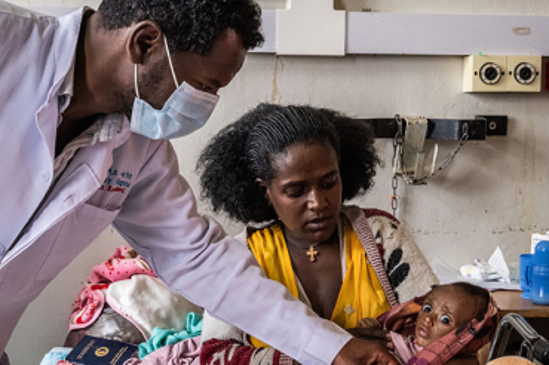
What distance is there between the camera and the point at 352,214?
2.36m

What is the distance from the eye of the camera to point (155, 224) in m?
1.84

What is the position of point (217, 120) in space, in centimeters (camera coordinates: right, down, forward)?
(-26, -28, 329)

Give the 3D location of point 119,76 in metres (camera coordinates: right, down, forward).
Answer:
(-0.32, -0.22, 1.46)

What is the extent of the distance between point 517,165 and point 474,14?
2.44ft

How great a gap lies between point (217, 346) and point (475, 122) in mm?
1819

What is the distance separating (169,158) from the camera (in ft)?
6.05

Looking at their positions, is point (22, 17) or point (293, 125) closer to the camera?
point (22, 17)

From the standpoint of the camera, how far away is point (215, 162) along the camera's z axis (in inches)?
99.6

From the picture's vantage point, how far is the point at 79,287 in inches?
129

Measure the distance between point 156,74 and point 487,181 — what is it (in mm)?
2375

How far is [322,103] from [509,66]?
87 centimetres

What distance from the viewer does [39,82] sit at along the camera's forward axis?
1.43 metres

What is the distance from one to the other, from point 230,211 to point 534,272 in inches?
49.7

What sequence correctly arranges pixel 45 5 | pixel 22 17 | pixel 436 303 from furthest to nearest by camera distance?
pixel 45 5, pixel 436 303, pixel 22 17

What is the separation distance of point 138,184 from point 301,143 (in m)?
0.62

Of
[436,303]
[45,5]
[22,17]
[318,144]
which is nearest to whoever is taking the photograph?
[22,17]

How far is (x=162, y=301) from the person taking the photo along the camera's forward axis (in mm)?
2858

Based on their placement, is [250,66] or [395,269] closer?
[395,269]

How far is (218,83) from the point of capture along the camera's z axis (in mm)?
1505

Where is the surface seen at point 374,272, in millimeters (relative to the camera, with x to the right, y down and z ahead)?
(315, 284, 2231)

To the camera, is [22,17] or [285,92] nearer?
[22,17]

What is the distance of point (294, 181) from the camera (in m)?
2.20
